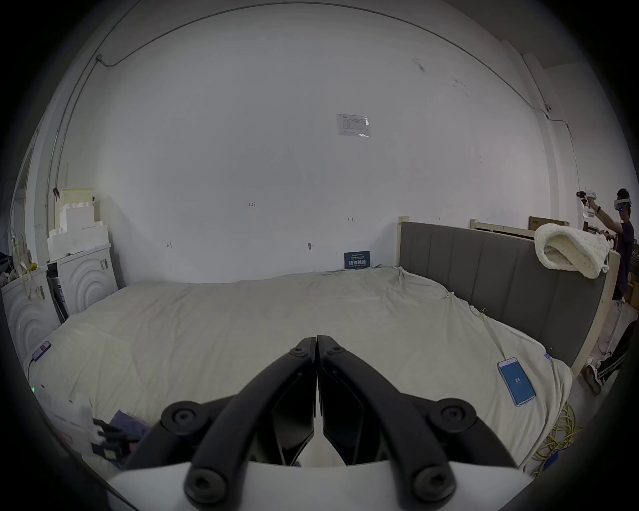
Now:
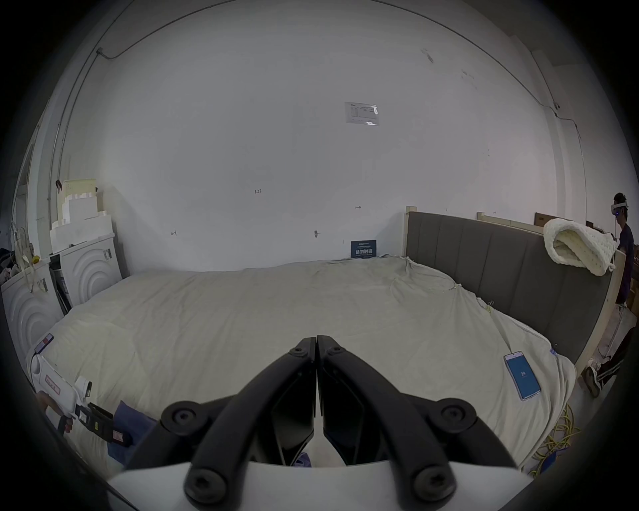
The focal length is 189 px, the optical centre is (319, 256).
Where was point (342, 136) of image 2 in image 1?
[335, 148]
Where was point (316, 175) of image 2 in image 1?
[308, 188]
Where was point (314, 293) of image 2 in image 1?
[307, 305]
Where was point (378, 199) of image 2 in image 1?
[371, 210]
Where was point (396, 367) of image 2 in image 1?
[387, 377]
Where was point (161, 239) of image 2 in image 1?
[157, 250]
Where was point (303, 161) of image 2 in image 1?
[296, 174]
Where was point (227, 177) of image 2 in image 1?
[221, 189]
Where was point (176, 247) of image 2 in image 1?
[172, 259]
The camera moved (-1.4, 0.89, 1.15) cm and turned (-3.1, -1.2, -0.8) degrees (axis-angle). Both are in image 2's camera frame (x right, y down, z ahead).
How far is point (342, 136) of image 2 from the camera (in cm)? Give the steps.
In image 1: (335, 148)
Lens distortion: too large to triangulate
Estimated depth ≈ 101.9 cm
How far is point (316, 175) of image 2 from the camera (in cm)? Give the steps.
In image 1: (308, 188)
Lens distortion: small
Corrected for the turn = (308, 188) rotated by (3.1, 1.2, 0.8) degrees = (313, 176)
Shift in x = 313 − 316 = -3 px, too small to triangulate
Estimated depth ≈ 106.9 cm
